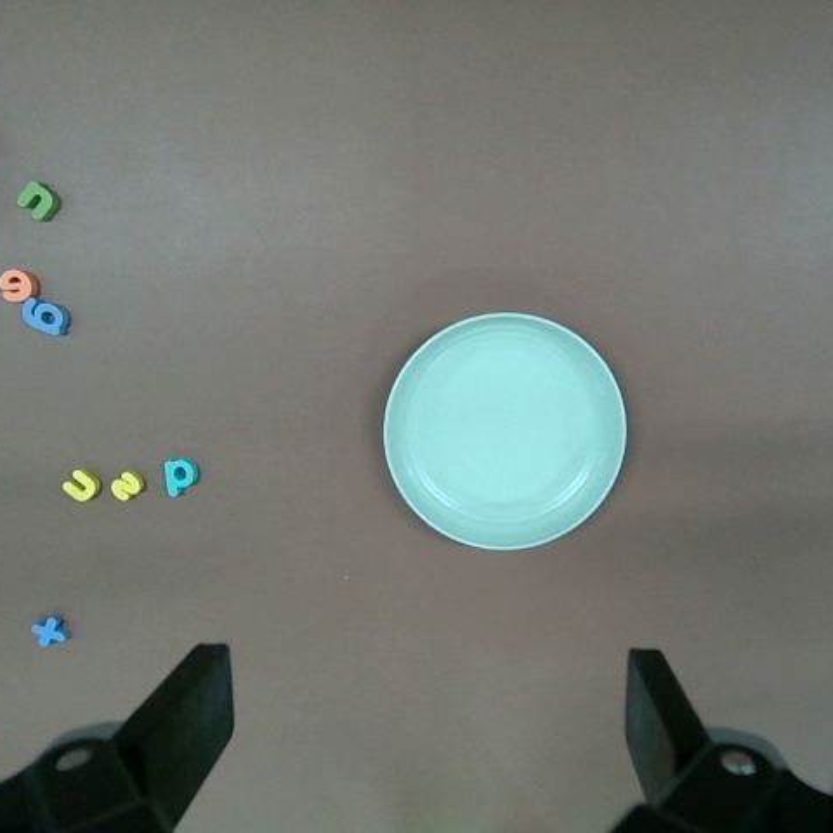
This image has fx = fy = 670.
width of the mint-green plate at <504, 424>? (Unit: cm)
19.8 cm
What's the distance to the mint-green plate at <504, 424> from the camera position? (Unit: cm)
56.8 cm or so.
